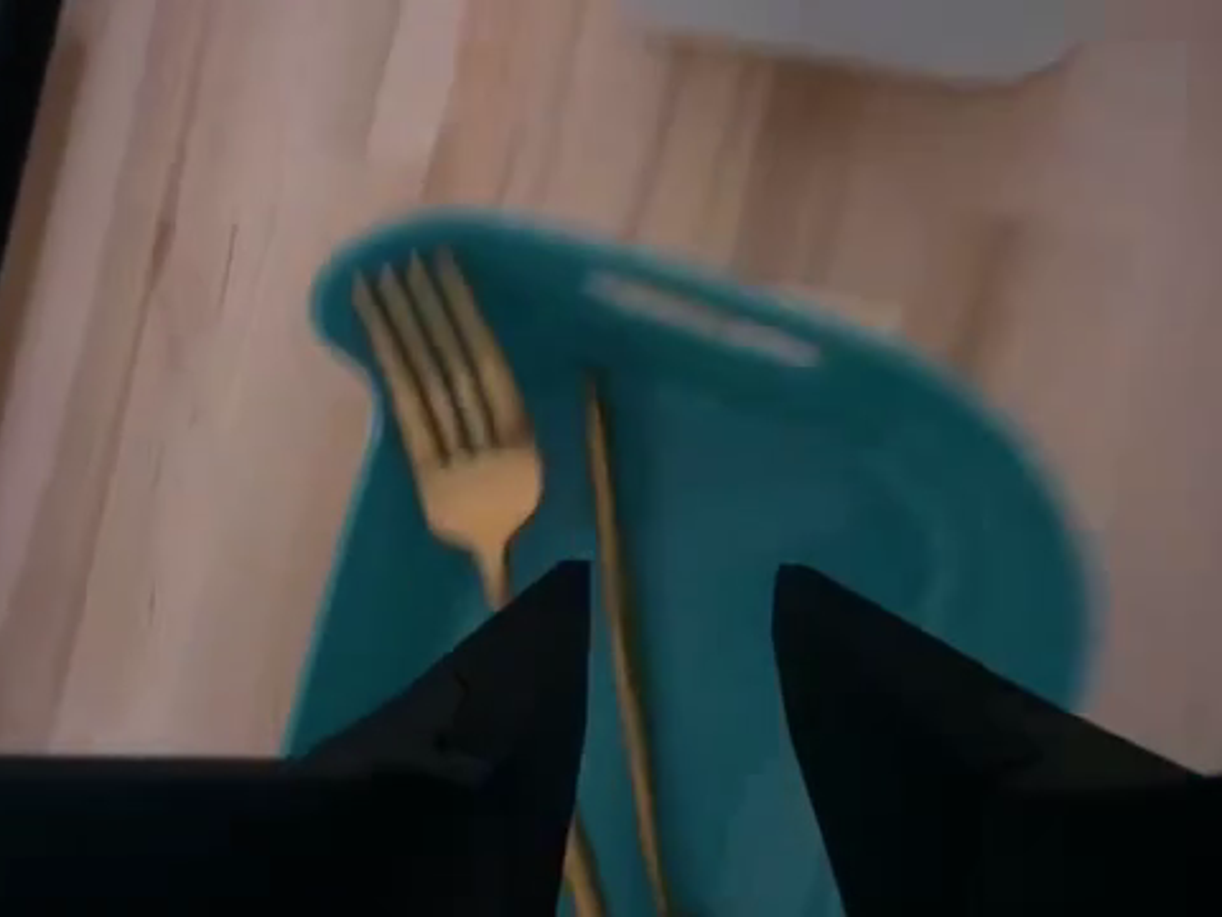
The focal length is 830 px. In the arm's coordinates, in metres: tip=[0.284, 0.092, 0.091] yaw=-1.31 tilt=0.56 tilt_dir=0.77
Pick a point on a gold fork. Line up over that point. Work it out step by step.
Gold fork: at (446, 411)
Going straight down, the gripper lands at: (782, 596)
Gap right in the picture ≈ -0.057 m
Gap up in the picture ≈ 0.037 m
Picture right, in the arm's axes = (cos(yaw), sin(yaw)) = (cos(-1.31), sin(-1.31)) = (0.258, -0.966)
Picture up, in the arm's axes = (-sin(yaw), cos(yaw)) = (0.966, 0.258)
Move = gap right · picture right + gap up · picture up = -0.057 · (0.258, -0.966) + 0.037 · (0.966, 0.258) = (0.021, 0.065) m
Goal = tip + move = (0.284, 0.092) + (0.021, 0.065) = (0.305, 0.157) m
Length of the move = √(0.021² + 0.065²) = 0.068 m
Lined up before moving (within 0.02 m)? 0.068 ≥ 0.02, so no
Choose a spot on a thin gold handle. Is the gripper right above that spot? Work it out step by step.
Thin gold handle: at (617, 574)
Going straight down, the gripper lands at: (782, 596)
Gap right in the picture ≈ -0.040 m
Gap up in the picture ≈ 0.005 m
Picture right, in the arm's axes = (cos(yaw), sin(yaw)) = (cos(-1.31), sin(-1.31)) = (0.258, -0.966)
Picture up, in the arm's axes = (-sin(yaw), cos(yaw)) = (0.966, 0.258)
Move = gap right · picture right + gap up · picture up = -0.040 · (0.258, -0.966) + 0.005 · (0.966, 0.258) = (-0.005, 0.040) m
Goal = tip + move = (0.284, 0.092) + (-0.005, 0.040) = (0.279, 0.132) m
Length of the move = √((-0.005)² + 0.040²) = 0.040 m
Lined up (within 0.02 m)? 0.040 ≥ 0.02, so no
